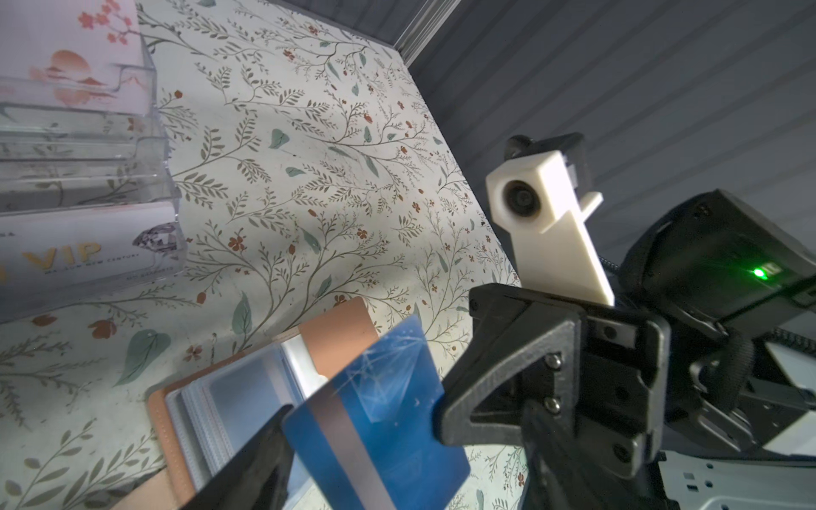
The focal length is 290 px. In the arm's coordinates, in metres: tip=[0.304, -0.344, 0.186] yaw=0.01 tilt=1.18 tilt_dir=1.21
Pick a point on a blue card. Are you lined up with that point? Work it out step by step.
Blue card: pixel (379, 420)
Where the gripper would land if lowered straight down: (383, 423)
Offset right in the picture ≈ -0.002 m
Offset up in the picture ≈ 0.001 m
Picture right, in the arm's axes = (cos(yaw), sin(yaw)) = (cos(0.01), sin(0.01)) = (1.000, 0.010)
Picture up, in the arm's axes = (-sin(yaw), cos(yaw)) = (-0.010, 1.000)
Move = offset right × picture right + offset up × picture up = -0.002 × (1.000, 0.010) + 0.001 × (-0.010, 1.000) = (-0.002, 0.001) m
Goal = tip + move = (0.304, -0.344) + (-0.002, 0.001) = (0.302, -0.343) m
Length of the move = √((-0.002)² + 0.001²) = 0.002 m
Lined up (within 0.02 m)? 0.002 < 0.02, so yes
